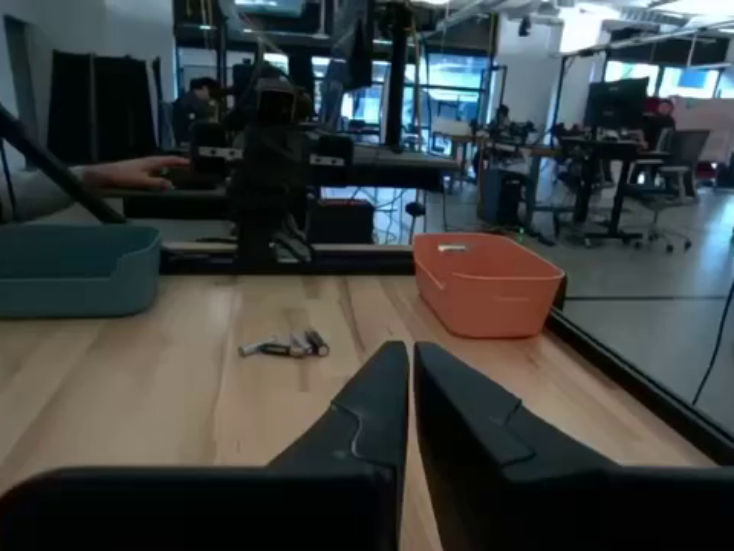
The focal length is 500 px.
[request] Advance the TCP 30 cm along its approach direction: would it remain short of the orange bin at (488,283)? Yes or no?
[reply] yes
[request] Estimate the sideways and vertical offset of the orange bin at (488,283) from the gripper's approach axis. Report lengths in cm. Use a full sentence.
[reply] To center the orange bin at (488,283) on the tool axis, the gripper moves 12.8 cm right and 13.8 cm down.
